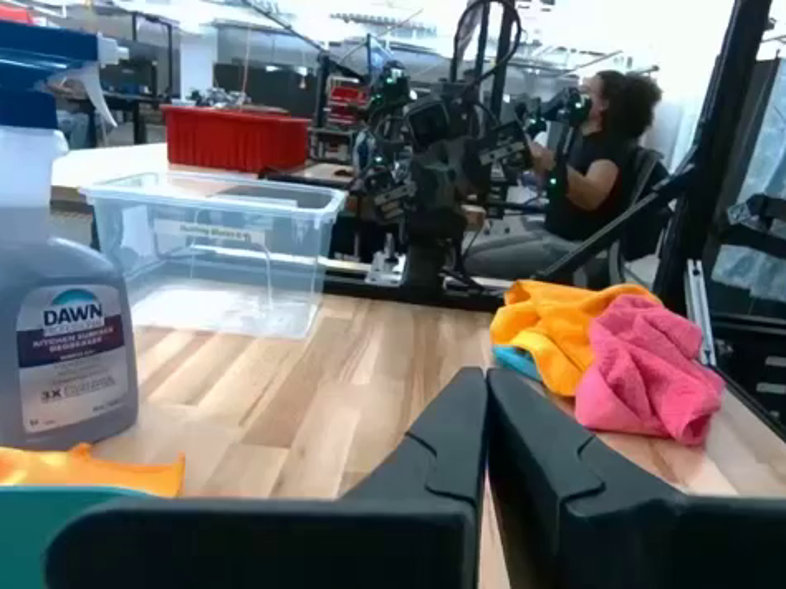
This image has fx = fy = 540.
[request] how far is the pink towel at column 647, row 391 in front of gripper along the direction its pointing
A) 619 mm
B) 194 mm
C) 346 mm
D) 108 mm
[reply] C
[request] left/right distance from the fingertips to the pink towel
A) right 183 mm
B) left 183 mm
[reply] A
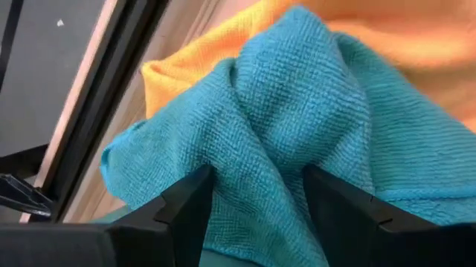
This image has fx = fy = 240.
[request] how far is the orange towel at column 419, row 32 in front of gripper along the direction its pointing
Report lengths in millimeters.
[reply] 17 mm
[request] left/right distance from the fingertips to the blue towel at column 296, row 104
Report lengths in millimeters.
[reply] right 11 mm
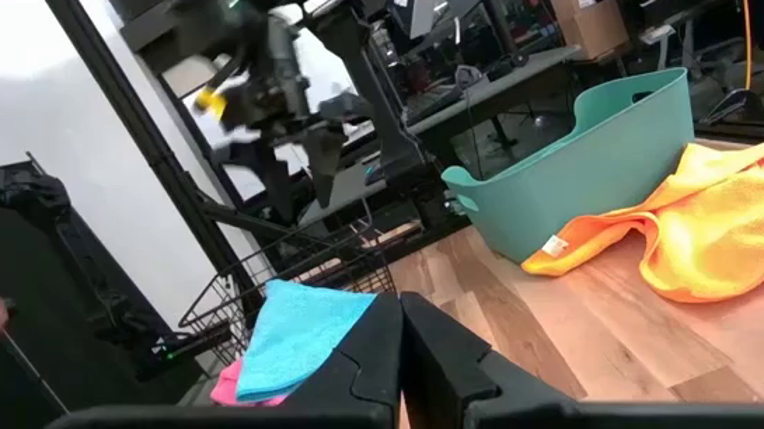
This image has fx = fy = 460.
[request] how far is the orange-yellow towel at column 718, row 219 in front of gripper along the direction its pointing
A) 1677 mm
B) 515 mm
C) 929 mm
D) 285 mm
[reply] D
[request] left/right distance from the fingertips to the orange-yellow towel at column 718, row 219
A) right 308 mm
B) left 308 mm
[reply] A
